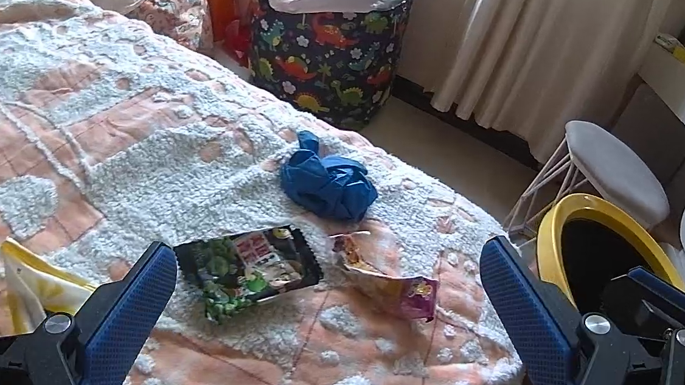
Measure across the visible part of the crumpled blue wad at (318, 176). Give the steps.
Real size ≈ 7.1 cm
Edges: (288, 158), (368, 208)
Size in pixels = sqrt((368 - 288)^2 + (208 - 158)^2) = 94 px
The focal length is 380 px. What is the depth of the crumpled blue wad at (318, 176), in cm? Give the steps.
Distance = focal length * real size / size in pixels = 380 * 7.1 / 94 = 28.7 cm
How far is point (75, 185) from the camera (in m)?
0.213
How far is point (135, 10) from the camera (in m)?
1.026
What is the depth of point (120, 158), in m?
0.240
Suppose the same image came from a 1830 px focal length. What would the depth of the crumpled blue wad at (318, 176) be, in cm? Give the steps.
Distance = focal length * real size / size in pixels = 1830 * 7.1 / 94 = 138.2 cm
